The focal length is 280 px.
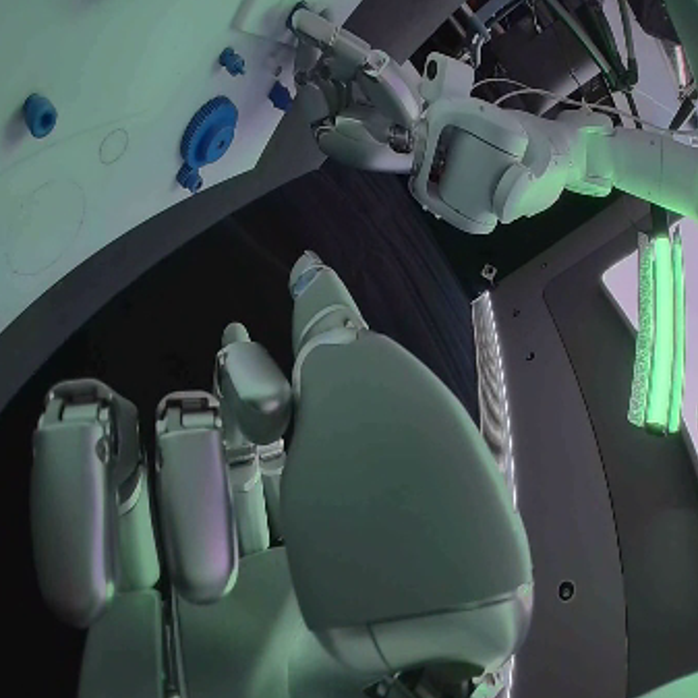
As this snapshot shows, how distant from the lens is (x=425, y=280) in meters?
2.077

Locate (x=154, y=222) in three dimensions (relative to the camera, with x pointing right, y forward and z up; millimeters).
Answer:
(-214, 255, 120)

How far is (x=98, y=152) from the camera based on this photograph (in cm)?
11.7

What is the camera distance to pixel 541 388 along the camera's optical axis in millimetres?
1700

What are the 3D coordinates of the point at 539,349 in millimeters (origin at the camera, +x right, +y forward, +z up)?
(1481, 1918, 28)

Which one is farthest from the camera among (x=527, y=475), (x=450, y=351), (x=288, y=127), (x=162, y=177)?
(x=450, y=351)

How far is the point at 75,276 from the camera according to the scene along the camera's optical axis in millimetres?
172

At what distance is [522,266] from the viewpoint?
273.7cm

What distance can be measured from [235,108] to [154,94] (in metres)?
0.090

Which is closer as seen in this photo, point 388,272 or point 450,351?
point 388,272

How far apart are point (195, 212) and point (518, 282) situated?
9.977 ft

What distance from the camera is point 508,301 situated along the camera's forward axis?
256.4 centimetres

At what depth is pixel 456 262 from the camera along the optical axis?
2.940 meters

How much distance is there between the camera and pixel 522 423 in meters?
1.643

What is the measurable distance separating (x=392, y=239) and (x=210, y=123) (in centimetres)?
176.3

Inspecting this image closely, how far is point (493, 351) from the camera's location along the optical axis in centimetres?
227.4

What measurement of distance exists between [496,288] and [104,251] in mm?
3269

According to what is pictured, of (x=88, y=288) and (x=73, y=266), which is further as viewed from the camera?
(x=88, y=288)

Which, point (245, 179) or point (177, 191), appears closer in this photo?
point (177, 191)

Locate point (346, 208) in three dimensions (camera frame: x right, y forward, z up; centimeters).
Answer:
(-0.1, 145.7, 61.1)

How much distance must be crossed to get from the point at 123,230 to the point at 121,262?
60 millimetres

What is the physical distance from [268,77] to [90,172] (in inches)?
7.36

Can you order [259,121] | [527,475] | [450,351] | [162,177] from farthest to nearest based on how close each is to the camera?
[450,351] → [527,475] → [259,121] → [162,177]
